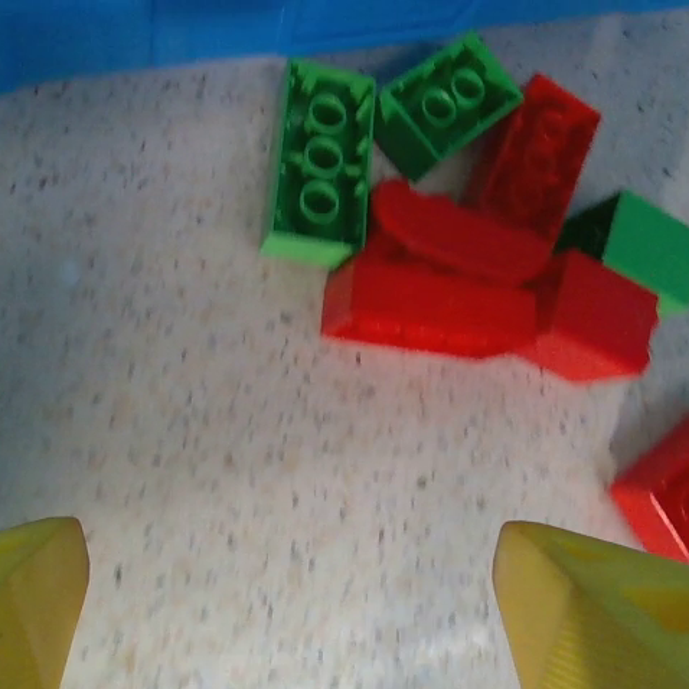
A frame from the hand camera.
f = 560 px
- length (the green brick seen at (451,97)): 5.4cm
